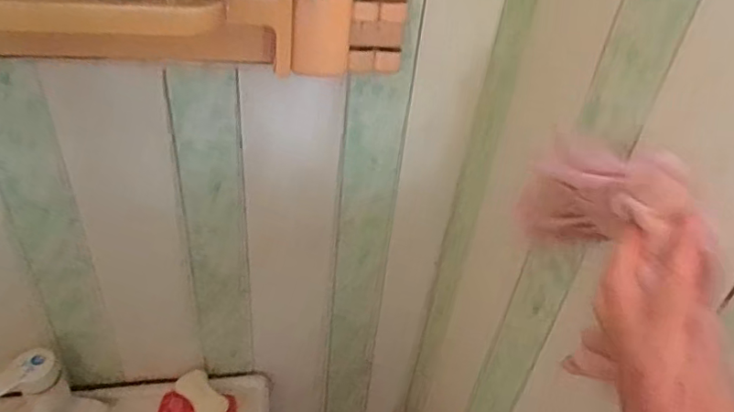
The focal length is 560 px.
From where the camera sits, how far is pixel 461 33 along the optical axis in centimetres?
63.8

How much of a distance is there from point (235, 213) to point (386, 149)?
21.8 cm

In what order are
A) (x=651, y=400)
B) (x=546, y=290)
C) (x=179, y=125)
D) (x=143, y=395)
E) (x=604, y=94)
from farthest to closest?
(x=143, y=395)
(x=179, y=125)
(x=546, y=290)
(x=604, y=94)
(x=651, y=400)

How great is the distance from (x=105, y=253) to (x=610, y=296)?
700 millimetres

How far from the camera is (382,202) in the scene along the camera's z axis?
773 mm

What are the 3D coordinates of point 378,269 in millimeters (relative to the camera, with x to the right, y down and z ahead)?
(17, 97, 845)

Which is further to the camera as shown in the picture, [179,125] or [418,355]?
[418,355]

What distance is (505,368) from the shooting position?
0.634 m

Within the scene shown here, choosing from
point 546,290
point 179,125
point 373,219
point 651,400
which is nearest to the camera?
point 651,400

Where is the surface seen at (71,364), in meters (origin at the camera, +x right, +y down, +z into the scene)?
(-0.461, 0.249, 0.873)

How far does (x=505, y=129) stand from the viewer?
0.626m

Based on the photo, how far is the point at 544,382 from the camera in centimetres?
56.1

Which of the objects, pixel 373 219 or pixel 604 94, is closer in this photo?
pixel 604 94

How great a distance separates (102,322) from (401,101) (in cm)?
58.6

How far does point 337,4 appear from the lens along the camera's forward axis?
540 mm

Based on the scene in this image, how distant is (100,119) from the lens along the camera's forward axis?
0.720 meters

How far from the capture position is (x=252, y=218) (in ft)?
2.487

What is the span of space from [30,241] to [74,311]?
0.142 metres

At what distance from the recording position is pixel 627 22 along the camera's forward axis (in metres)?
0.417

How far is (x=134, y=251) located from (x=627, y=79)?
2.400 ft

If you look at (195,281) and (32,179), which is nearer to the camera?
(32,179)

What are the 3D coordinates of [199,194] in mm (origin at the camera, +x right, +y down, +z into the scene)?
(-215, -15, 719)

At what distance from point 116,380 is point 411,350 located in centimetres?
50.5
